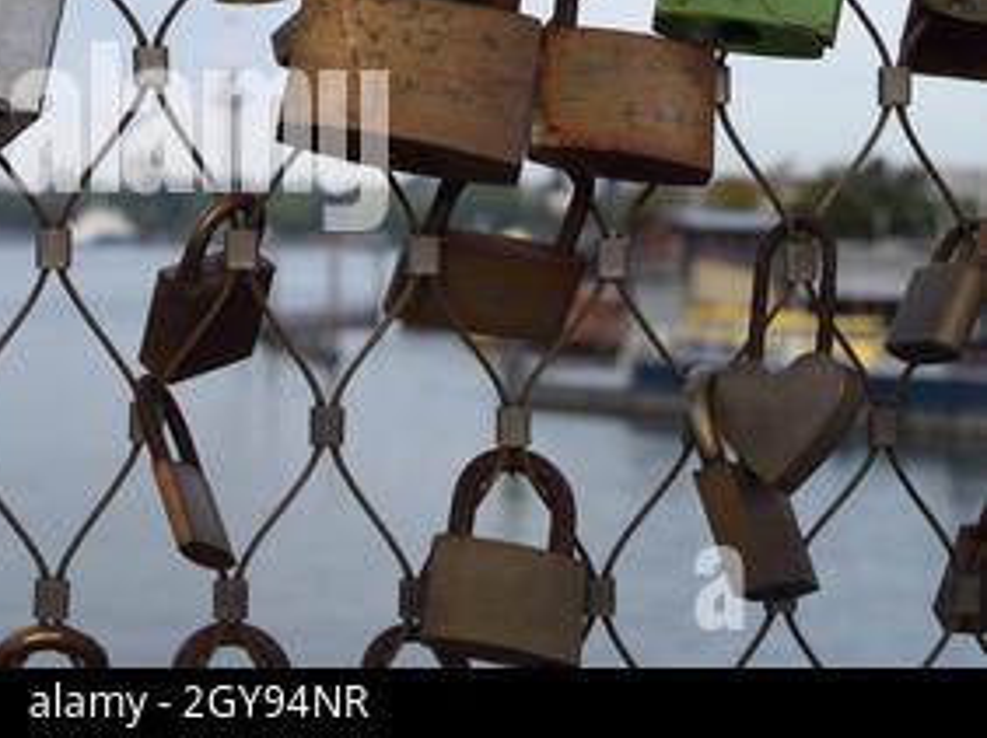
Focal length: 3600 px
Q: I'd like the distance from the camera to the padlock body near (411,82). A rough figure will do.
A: approximately 34 inches
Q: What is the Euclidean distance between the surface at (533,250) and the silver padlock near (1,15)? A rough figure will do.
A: approximately 6 inches
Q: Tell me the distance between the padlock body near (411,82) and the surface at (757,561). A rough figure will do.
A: approximately 6 inches
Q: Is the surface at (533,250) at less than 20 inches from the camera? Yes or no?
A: no
